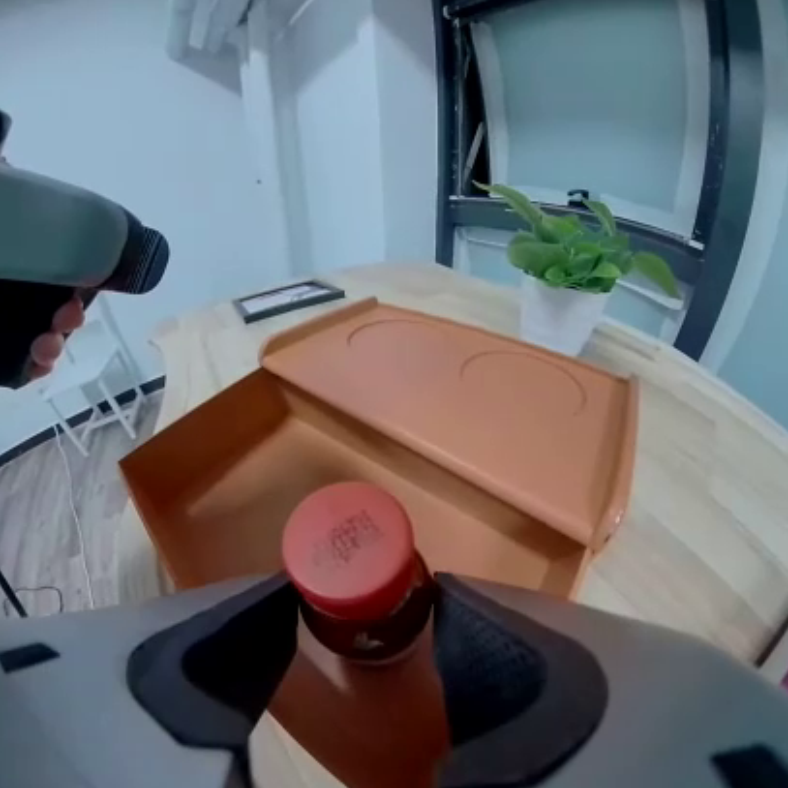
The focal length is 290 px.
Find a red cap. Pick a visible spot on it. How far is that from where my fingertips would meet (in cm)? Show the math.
Where the fingertips would meet: at (345, 570), depth ≈ 10.7 cm
Red cap: at (349, 556), depth ≈ 6.2 cm
Ahead = object depth - fingertip depth = 6.2 - 10.7 = -4.5 cm
Right of the fingertips ≈ 0.4 cm
Down from the fingertips ≈ -2.6 cm
Distance = sqrt(ahead^2 + right^2 + down^2) = sqrt((-4.5)^2 + 0.4^2 + (-2.6)^2) = 5.2 cm
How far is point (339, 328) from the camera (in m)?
0.250
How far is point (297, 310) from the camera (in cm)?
51.2
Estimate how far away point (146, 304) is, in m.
1.459
